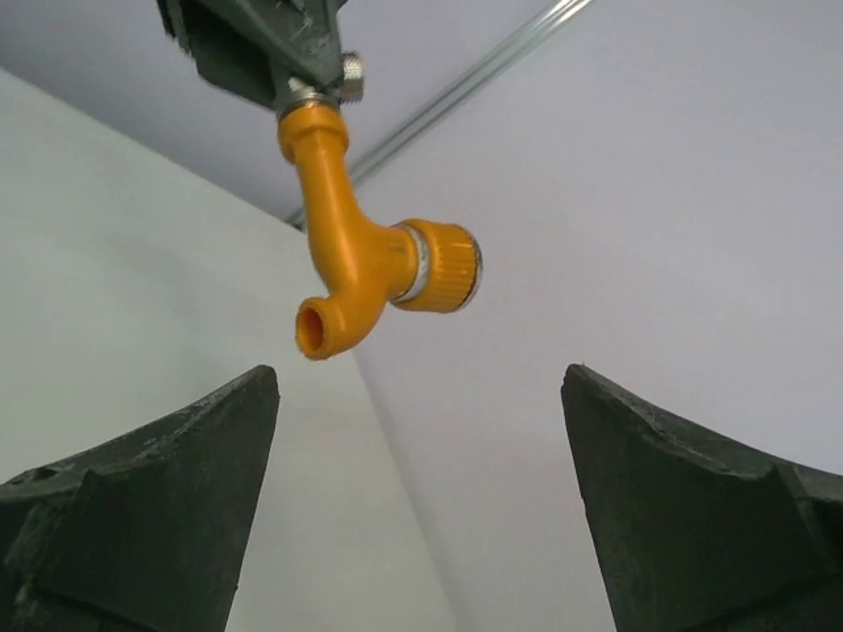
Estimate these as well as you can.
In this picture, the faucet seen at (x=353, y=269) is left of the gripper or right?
Left!
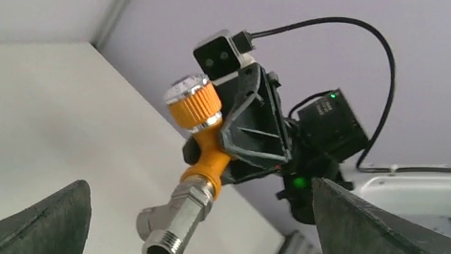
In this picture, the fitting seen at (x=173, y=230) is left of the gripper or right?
Left!
